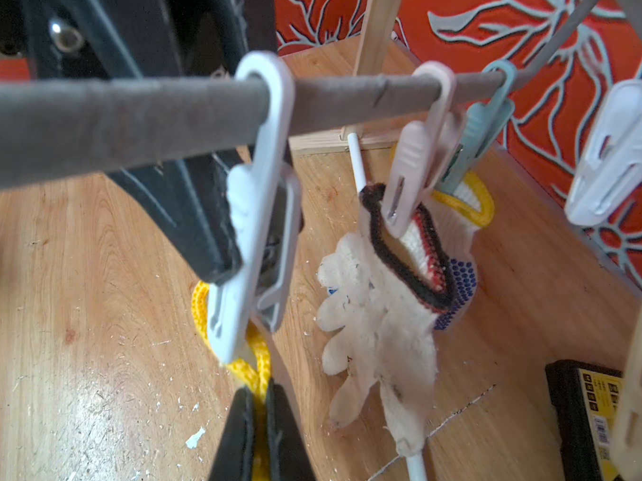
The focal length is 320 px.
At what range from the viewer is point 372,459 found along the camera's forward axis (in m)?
0.308

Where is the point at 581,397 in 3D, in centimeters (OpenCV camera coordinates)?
(21.7, 12.5, 33.2)

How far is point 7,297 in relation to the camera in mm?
318

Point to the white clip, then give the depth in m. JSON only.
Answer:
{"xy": [257, 182], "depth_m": 0.062}

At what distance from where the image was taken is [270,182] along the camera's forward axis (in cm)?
6.2

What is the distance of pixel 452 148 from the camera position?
0.467ft

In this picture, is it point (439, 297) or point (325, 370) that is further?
point (325, 370)

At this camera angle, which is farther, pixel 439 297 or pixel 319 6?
pixel 319 6

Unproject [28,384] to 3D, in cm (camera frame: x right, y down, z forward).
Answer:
(-30.5, 14.1, 28.5)

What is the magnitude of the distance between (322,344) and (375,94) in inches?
11.63

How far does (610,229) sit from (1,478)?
0.685 meters

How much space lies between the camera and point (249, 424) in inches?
3.05

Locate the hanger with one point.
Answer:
[61,114]

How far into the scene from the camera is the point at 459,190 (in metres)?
0.198

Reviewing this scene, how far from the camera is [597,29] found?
38.6 cm

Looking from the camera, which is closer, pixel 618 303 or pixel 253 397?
pixel 253 397

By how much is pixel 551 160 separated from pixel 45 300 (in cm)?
65.2

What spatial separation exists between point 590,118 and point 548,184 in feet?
0.286

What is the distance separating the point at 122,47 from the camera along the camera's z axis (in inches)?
2.03
